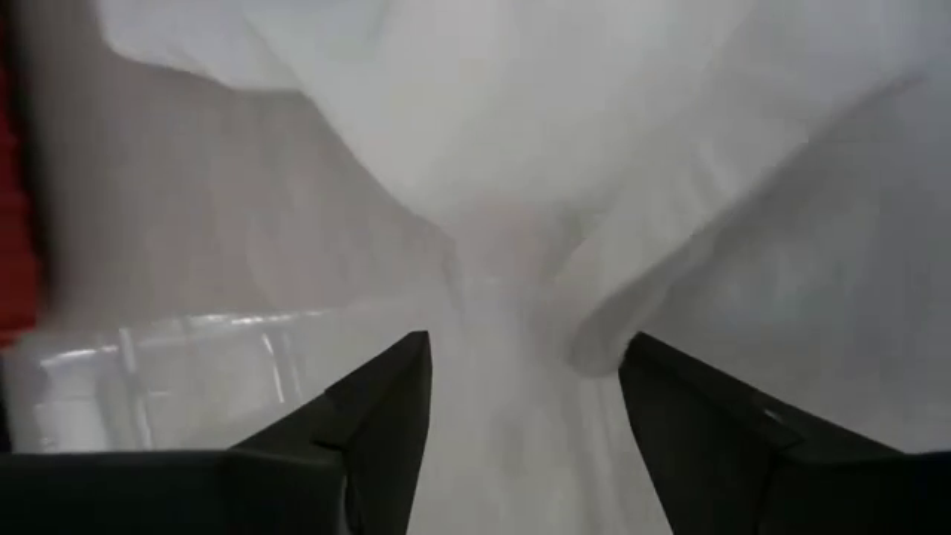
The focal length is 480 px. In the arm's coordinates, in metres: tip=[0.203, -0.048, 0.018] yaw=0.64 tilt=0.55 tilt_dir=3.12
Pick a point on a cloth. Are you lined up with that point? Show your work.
Cloth: pixel (505, 149)
Going straight down, the gripper lands at: (567, 335)
Gap right in the picture ≈ -0.018 m
Gap up in the picture ≈ 0.055 m
Picture right, in the arm's axes = (cos(yaw), sin(yaw)) = (cos(0.64), sin(0.64)) = (0.802, 0.597)
Picture up, in the arm's axes = (-sin(yaw), cos(yaw)) = (-0.597, 0.802)
Move = gap right × picture right + gap up × picture up = -0.018 × (0.802, 0.597) + 0.055 × (-0.597, 0.802) = (-0.047, 0.033) m
Goal = tip + move = (0.203, -0.048) + (-0.047, 0.033) = (0.156, -0.015) m
Length of the move = √((-0.047)² + 0.033²) = 0.057 m
Lined up (within 0.02 m)? 0.057 ≥ 0.02, so no
